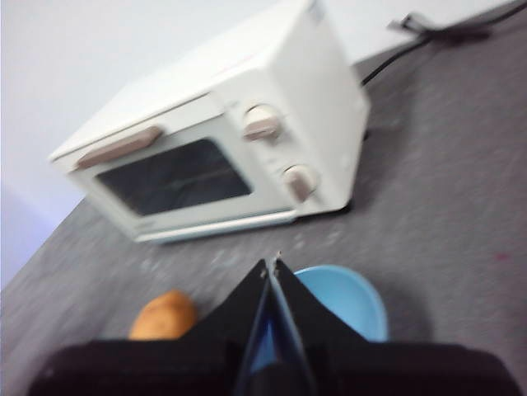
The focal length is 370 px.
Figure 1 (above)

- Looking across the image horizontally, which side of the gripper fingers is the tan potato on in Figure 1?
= left
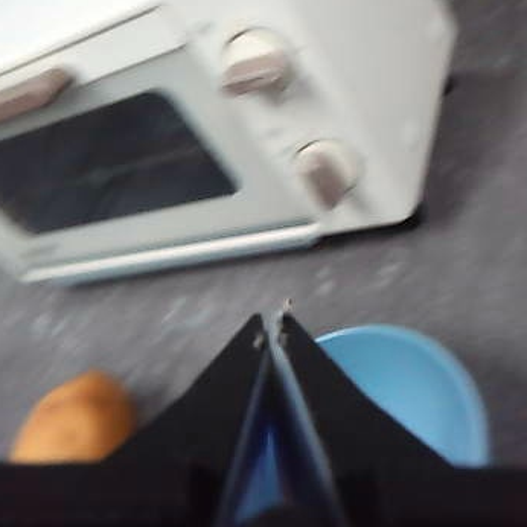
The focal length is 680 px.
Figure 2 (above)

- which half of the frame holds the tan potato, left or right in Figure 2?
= left
